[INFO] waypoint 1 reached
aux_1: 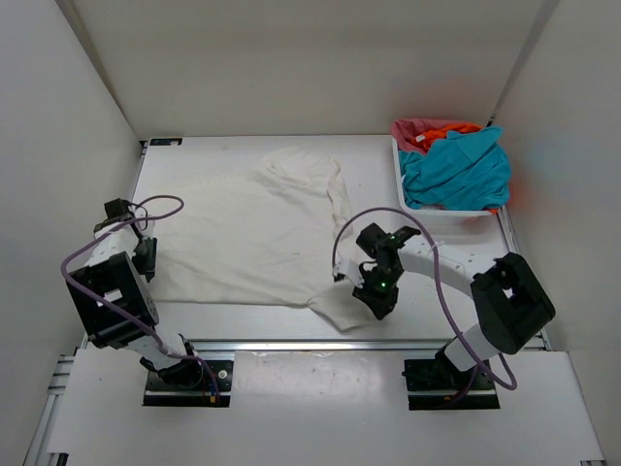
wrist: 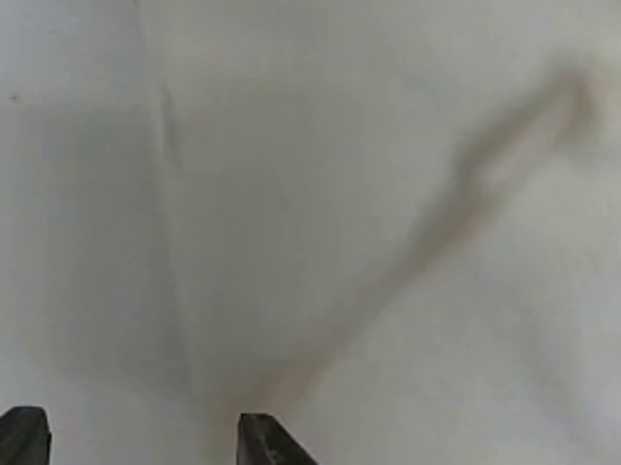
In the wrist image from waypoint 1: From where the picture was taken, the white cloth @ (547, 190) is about 5.9 in away.
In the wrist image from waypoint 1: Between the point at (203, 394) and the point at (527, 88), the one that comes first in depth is the point at (527, 88).
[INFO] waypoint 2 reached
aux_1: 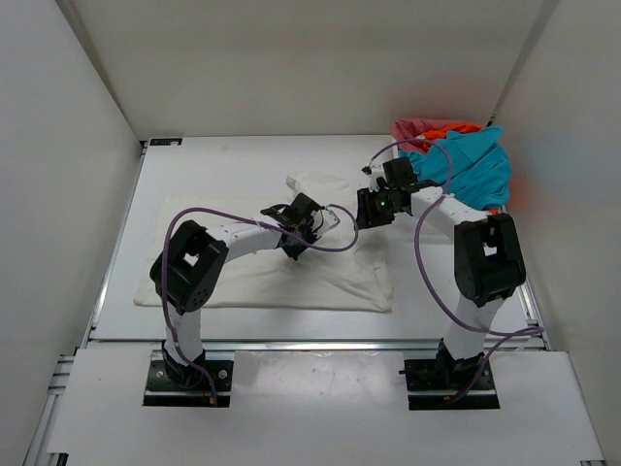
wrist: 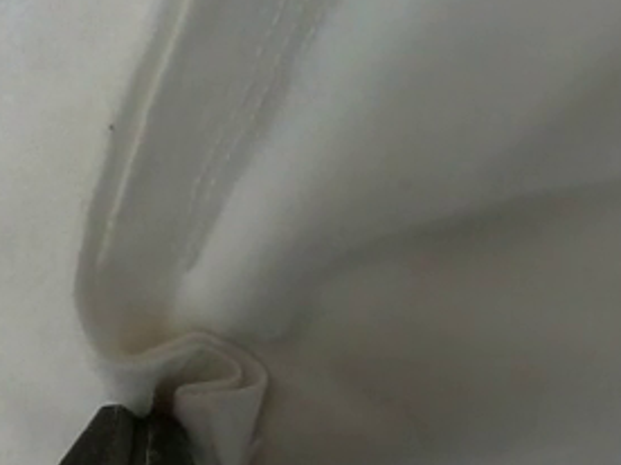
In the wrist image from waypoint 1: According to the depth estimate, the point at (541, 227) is 6.0 in from the camera.
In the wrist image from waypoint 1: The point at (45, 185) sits 6.4 in from the camera.
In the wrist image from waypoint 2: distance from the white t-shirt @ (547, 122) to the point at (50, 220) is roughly 2.9 in
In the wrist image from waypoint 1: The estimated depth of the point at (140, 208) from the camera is 6.4 in.
